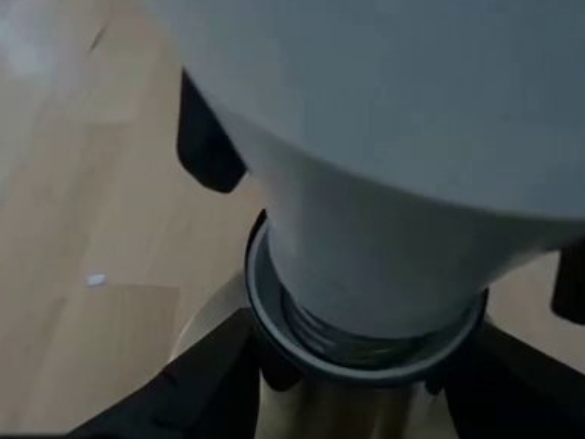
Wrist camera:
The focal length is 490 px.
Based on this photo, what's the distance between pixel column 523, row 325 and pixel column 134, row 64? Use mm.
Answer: 244 mm
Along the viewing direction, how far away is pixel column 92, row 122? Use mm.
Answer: 255 mm
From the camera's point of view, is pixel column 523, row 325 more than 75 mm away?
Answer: yes
